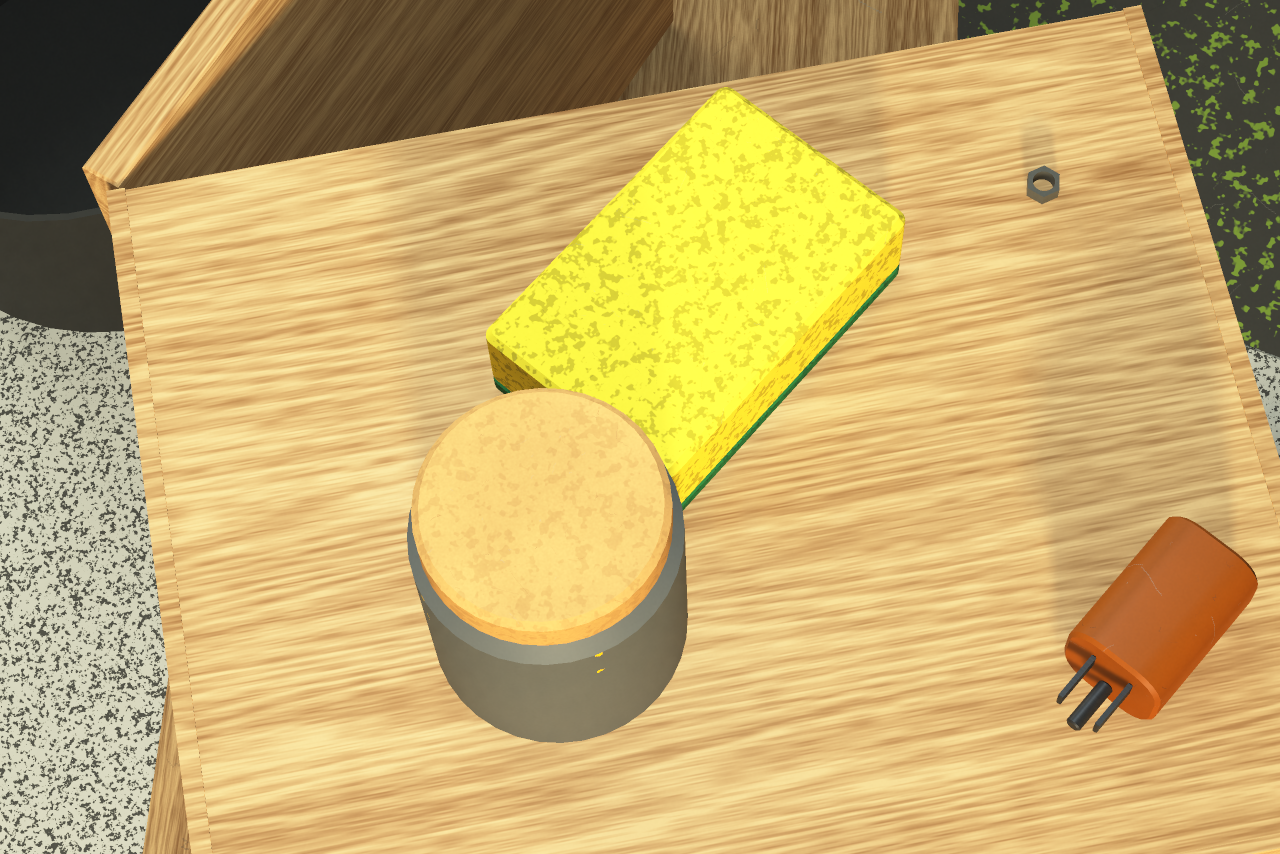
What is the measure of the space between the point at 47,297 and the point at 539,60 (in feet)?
0.805

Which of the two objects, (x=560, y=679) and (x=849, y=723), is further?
(x=849, y=723)

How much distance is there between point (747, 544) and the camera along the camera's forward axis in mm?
817

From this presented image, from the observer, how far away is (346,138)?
101.8cm

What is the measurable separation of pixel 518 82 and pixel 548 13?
0.103 ft

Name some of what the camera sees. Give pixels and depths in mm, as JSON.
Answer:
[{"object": "nut", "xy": [1047, 176], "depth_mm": 859}, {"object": "plug", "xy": [1156, 622], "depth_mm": 770}]

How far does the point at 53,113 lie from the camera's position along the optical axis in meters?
1.293

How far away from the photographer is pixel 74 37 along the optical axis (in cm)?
130.9

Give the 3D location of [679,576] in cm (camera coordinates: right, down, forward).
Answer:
(1.1, 4.0, 73.9)

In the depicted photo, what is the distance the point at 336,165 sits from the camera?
34.28 inches

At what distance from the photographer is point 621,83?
1282 mm

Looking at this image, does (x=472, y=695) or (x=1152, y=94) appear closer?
(x=472, y=695)

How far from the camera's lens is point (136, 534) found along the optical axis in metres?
1.215

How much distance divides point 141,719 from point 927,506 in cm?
47.8

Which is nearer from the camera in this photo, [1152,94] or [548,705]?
[548,705]

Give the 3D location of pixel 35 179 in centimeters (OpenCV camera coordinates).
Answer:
(-27.9, -11.4, 128.0)

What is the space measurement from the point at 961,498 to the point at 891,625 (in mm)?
45

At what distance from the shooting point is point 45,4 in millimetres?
1317
